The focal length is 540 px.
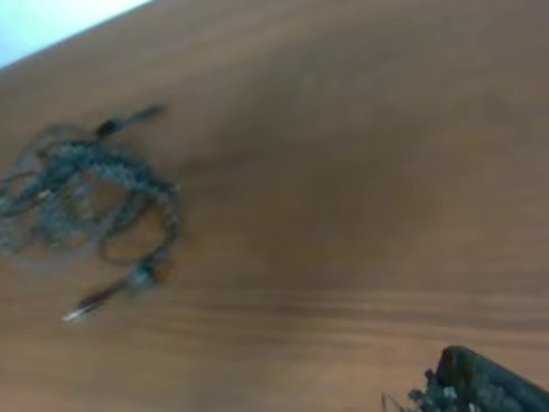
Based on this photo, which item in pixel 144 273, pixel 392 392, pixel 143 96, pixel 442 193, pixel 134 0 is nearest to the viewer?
pixel 392 392

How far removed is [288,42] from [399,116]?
0.148 m

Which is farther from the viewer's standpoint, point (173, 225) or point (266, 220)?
point (173, 225)

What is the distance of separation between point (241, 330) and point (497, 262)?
18.1 cm

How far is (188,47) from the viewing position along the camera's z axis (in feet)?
1.961

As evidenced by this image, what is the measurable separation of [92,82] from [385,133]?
403 millimetres

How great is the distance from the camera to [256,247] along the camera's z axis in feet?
1.465

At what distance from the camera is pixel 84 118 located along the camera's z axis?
64.0cm

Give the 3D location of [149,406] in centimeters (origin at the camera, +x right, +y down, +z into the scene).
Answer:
(-10.0, 15.9, 43.1)

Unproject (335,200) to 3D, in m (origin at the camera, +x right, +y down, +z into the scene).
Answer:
(0.045, -0.005, 0.431)

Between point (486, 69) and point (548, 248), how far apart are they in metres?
0.140

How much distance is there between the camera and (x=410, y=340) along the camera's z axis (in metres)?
0.366

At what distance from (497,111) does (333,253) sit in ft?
0.488

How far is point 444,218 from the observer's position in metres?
0.388

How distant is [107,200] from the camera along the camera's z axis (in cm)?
55.6

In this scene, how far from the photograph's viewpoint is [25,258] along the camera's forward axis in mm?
583

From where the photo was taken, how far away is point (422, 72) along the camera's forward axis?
0.442 m

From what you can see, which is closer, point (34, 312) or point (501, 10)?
point (501, 10)

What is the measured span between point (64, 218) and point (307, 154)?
0.289 m

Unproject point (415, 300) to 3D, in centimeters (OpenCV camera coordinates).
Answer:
(8.8, 6.0, 37.5)

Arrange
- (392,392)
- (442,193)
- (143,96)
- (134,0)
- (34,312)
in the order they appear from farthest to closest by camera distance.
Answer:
(134,0), (143,96), (34,312), (442,193), (392,392)

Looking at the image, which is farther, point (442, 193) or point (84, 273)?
point (84, 273)

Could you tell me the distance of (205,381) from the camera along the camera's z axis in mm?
418
